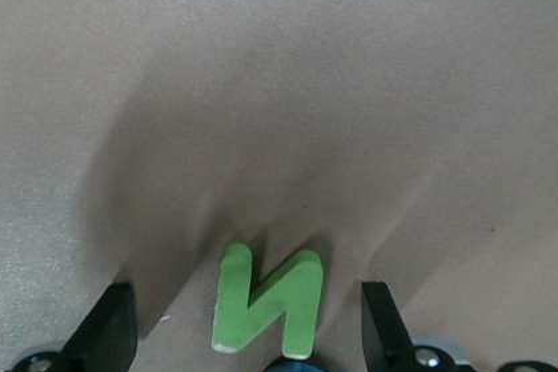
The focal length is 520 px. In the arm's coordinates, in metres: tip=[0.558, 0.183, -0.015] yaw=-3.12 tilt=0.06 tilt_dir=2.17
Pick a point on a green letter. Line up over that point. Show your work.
Green letter: pixel (292, 291)
Spot straight below the gripper: (247, 301)
Gap right in the picture ≈ 0.013 m
Gap up in the picture ≈ 0.012 m
Picture right, in the arm's axes = (cos(yaw), sin(yaw)) = (cos(-3.12), sin(-3.12)) = (-1.000, -0.022)
Picture up, in the arm's axes = (-sin(yaw), cos(yaw)) = (0.022, -1.000)
Move = gap right × picture right + gap up × picture up = 0.013 × (-1.000, -0.022) + 0.012 × (0.022, -1.000) = (-0.013, -0.012) m
Goal = tip + move = (0.558, 0.183) + (-0.013, -0.012) = (0.545, 0.171) m
Length of the move = √((-0.013)² + (-0.012)²) = 0.018 m
Lined up before moving (within 0.02 m)? 0.018 < 0.02, so yes
